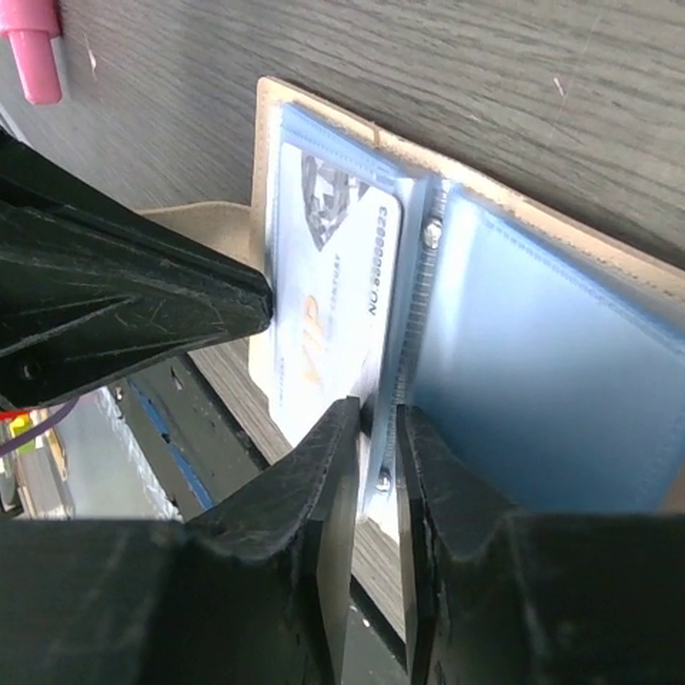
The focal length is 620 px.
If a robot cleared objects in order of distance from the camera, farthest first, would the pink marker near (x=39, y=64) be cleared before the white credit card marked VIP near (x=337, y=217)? yes
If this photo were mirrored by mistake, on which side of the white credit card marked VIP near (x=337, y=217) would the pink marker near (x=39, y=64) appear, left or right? right
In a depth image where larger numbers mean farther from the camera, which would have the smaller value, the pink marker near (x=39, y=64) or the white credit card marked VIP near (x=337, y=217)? the white credit card marked VIP
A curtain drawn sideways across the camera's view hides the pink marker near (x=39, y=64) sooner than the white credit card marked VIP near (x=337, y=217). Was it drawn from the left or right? left
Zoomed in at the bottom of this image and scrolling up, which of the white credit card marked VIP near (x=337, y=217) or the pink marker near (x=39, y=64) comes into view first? the white credit card marked VIP
